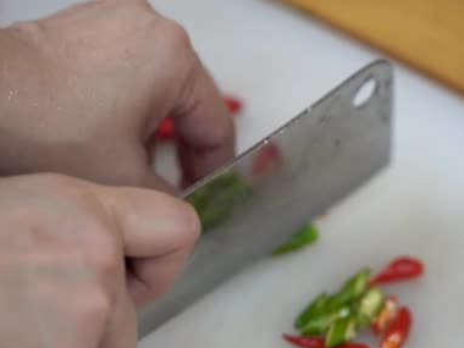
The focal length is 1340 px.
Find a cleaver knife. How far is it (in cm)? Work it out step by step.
Location: (283, 184)
Edge pixels: (139, 321), (391, 84)
Apparent size = √((391 - 139)² + (321 - 84)²) = 346 px
Real size ≈ 17.3 cm
Distance from the camera = focal length × real size / apparent size = 1340 × 17.3 / 346 = 67.0 cm
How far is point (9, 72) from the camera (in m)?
0.596
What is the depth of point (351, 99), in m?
0.667
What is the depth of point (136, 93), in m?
0.617
